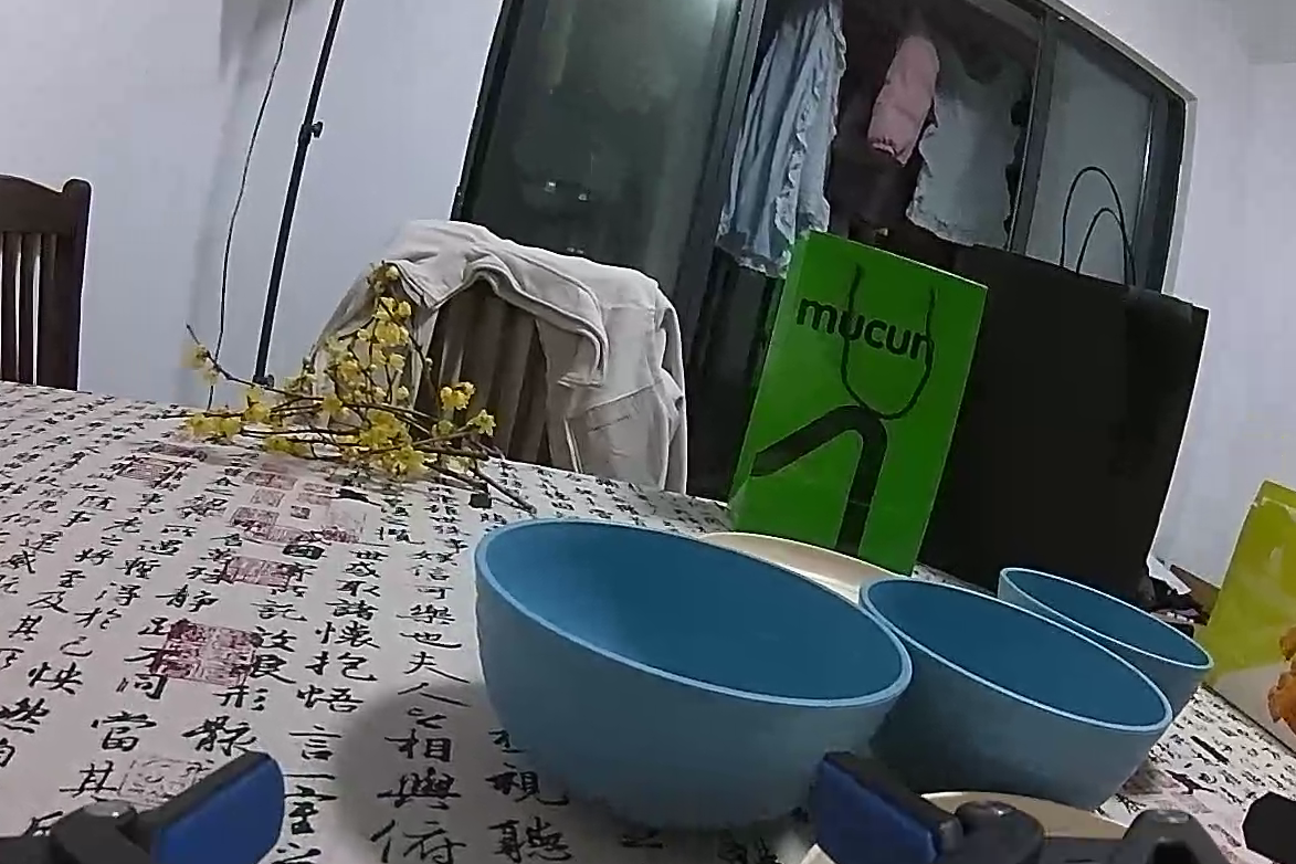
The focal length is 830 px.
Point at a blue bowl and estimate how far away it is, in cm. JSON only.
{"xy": [640, 695], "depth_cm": 21.4}
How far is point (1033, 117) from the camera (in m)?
2.142
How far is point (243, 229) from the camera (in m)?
1.672
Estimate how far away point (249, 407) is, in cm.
56.5
